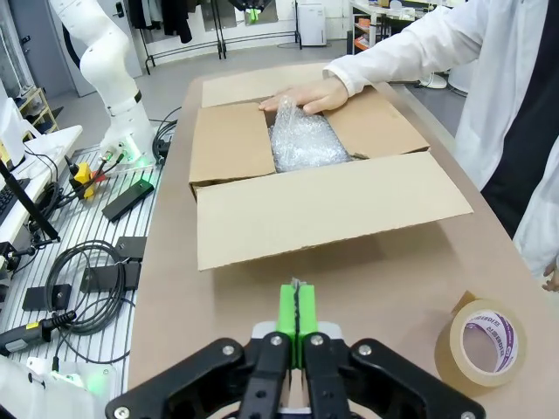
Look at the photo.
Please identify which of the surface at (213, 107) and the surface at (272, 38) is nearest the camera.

The surface at (213, 107).

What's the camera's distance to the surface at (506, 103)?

The camera is 42.4 cm from the surface at (506, 103).

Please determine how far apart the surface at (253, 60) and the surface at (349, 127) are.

349.0 cm or so.

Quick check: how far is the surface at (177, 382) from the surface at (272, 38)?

Roughly 449.8 cm in a straight line.

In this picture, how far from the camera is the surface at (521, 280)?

I'd estimate 36.4 cm.

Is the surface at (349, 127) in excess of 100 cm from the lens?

no

